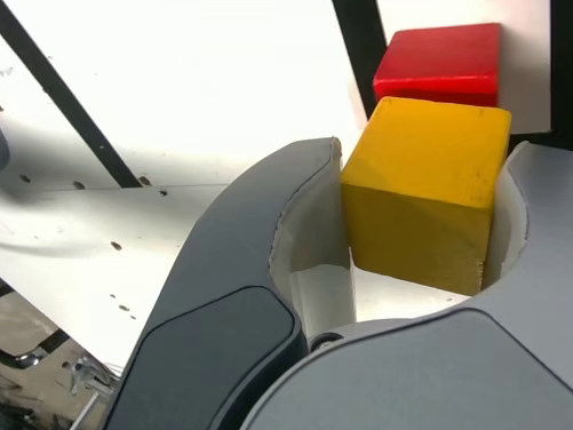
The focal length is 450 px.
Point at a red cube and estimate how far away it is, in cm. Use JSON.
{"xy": [440, 64], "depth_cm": 14.8}
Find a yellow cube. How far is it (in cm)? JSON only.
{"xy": [424, 164], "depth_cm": 11.3}
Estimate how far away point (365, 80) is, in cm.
19.9
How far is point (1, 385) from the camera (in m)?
4.00
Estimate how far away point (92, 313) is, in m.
0.48
